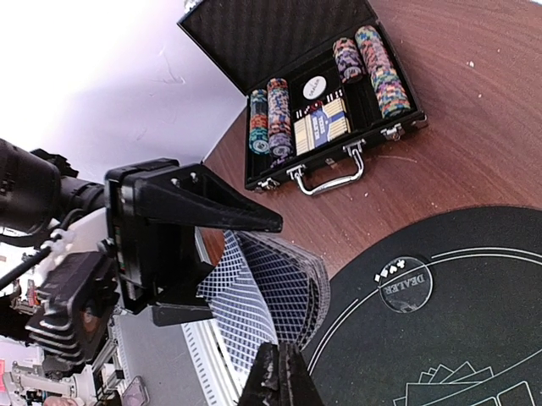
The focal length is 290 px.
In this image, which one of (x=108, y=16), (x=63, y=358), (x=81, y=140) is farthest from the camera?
(x=81, y=140)

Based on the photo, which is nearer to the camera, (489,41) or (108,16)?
(489,41)

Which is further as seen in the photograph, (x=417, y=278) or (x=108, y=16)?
(x=108, y=16)

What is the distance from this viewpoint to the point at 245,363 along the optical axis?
0.116 m

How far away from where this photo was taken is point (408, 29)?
0.376m

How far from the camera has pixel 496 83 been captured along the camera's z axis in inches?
10.44

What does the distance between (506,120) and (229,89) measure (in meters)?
0.561

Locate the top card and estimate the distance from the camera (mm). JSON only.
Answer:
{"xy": [246, 314], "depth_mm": 135}

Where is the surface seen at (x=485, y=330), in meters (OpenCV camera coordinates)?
(0.208, 0.128, 0.210)

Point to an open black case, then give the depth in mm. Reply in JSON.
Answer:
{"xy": [313, 101], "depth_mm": 451}

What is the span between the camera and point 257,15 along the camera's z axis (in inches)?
16.73

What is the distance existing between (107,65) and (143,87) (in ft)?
0.320

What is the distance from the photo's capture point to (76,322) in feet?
0.291

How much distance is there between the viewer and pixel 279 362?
0.077 m

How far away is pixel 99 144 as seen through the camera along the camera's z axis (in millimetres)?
584

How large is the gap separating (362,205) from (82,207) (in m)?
0.308

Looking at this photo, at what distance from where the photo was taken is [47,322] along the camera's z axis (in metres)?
0.079

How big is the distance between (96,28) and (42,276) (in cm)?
55.1

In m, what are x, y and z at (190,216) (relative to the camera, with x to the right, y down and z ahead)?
(-0.044, 0.009, 0.145)
